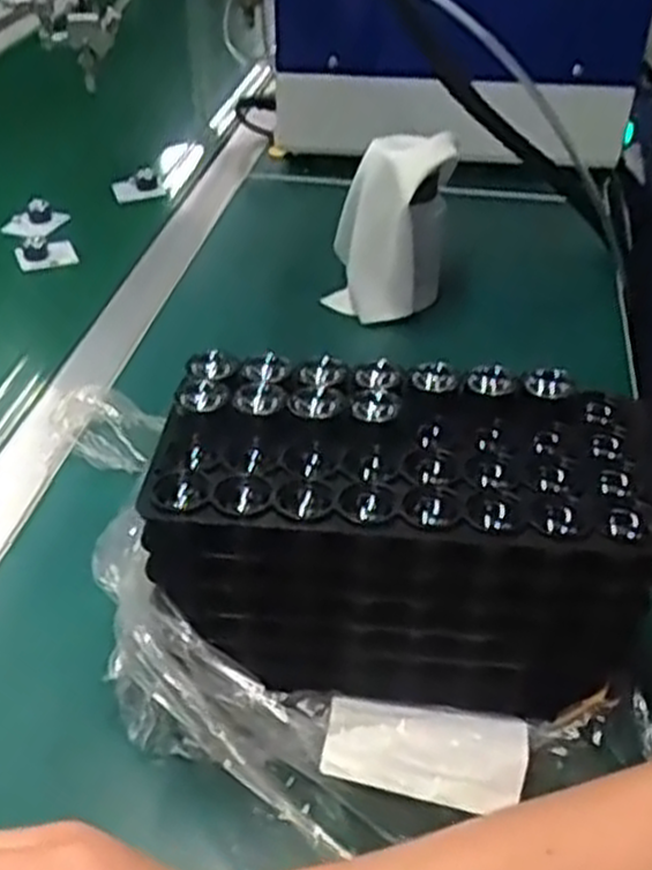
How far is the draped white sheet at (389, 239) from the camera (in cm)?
67.5
